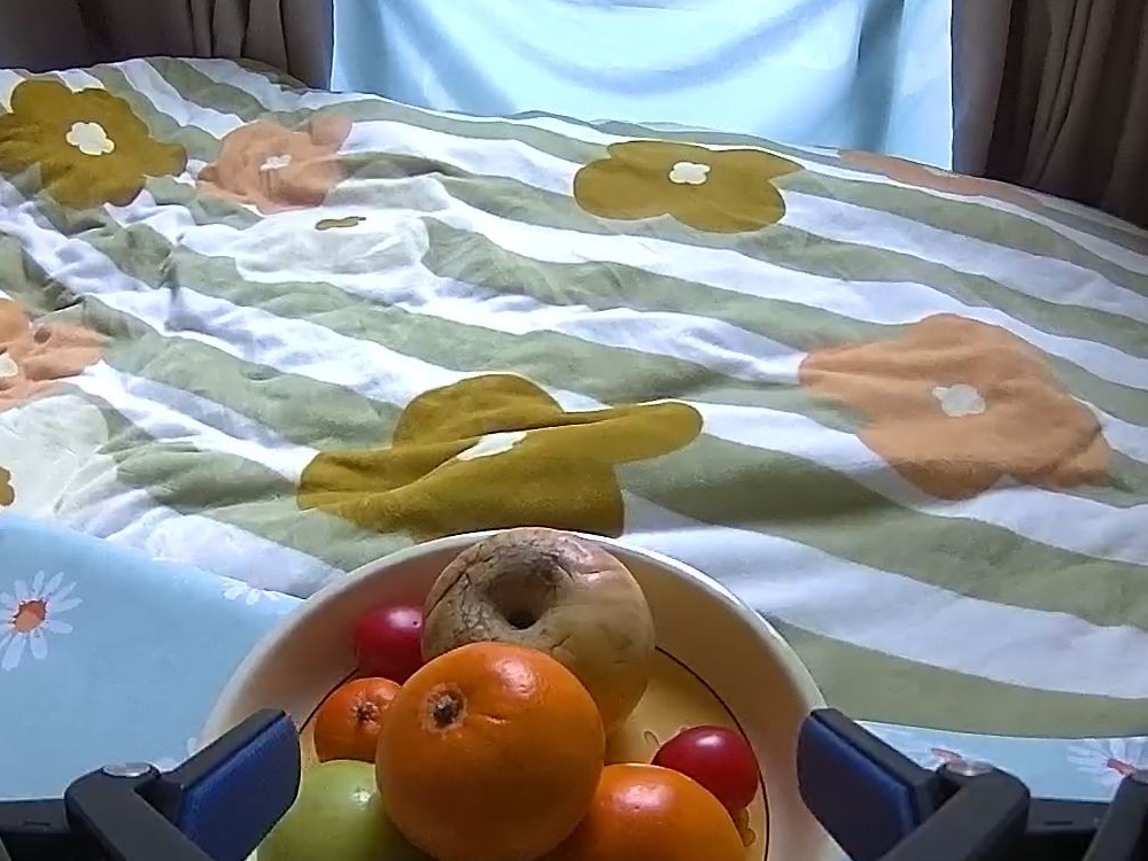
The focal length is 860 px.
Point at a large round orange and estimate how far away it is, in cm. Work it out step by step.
Pixel: (495, 742)
Edge pixels: (385, 722), (592, 791)
Apparent span = √((592 - 385)² + (791 - 722)²) = 218 px
Real span ≈ 5.2 cm
Distance from the camera = focal length · real span / apparent span = 860 · 5.2 / 218 = 20.5 cm
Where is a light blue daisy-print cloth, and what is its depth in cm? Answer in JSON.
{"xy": [55, 653], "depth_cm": 31.9}
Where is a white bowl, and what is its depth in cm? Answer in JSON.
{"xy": [705, 627], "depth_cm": 28.7}
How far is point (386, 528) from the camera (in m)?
0.602
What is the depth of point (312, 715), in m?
0.284
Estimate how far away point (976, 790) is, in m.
0.083
